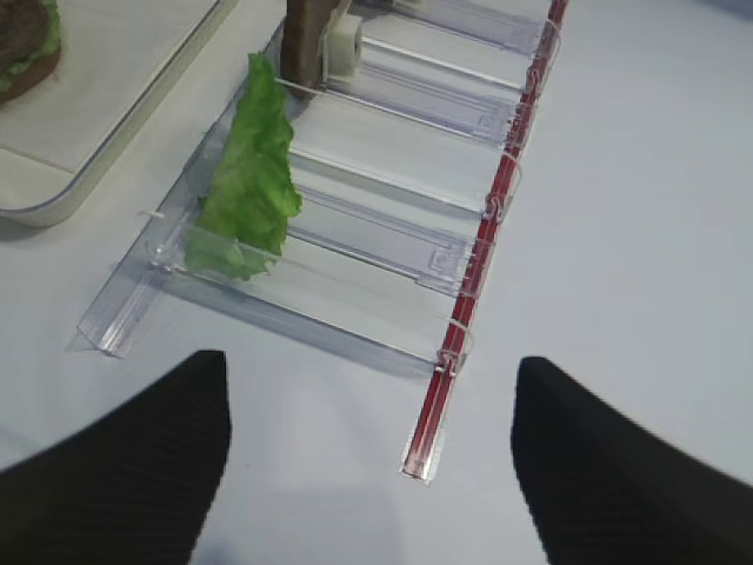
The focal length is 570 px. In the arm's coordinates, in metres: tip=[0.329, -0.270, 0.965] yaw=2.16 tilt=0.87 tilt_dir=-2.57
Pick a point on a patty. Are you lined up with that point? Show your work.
Patty: pixel (25, 26)
Spot straight below the gripper: (368, 488)
Offset right in the picture ≈ -0.210 m
Offset up in the picture ≈ 0.256 m
Picture right, in the arm's axes = (cos(yaw), sin(yaw)) = (cos(2.16), sin(2.16)) = (-0.556, 0.831)
Picture up, in the arm's axes = (-sin(yaw), cos(yaw)) = (-0.831, -0.556)
Move = offset right · picture right + offset up · picture up = -0.210 · (-0.556, 0.831) + 0.256 · (-0.831, -0.556) = (-0.096, -0.317) m
Target = tip + move = (0.329, -0.270) + (-0.096, -0.317) = (0.233, -0.587) m
Distance to move = √((-0.096)² + (-0.317)²) = 0.331 m
Lined up (within 0.02 m)? 0.331 ≥ 0.02, so no
